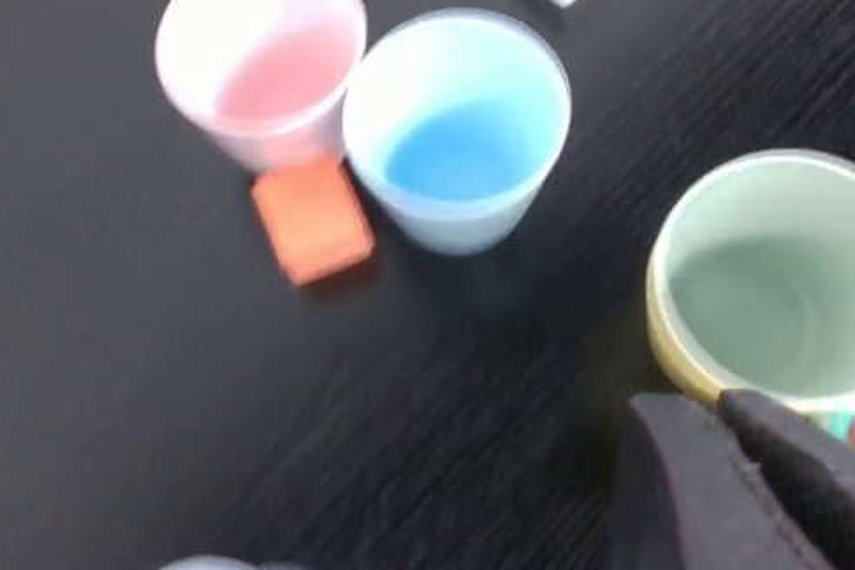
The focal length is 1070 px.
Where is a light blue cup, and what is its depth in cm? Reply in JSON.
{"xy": [458, 101], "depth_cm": 43.8}
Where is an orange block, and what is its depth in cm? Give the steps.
Position in the image: (310, 208)
Edges: (293, 167), (335, 273)
Size in pixels = sqrt((335 - 293)^2 + (273 - 167)^2) = 114 px
Actual size ≈ 4.9 cm
Depth = focal length * actual size / size in pixels = 1070 * 4.9 / 114 = 46.0 cm
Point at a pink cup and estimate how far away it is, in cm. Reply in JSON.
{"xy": [263, 32], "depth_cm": 46.3}
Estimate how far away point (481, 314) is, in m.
0.446
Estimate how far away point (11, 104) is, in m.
0.521
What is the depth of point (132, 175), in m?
0.496
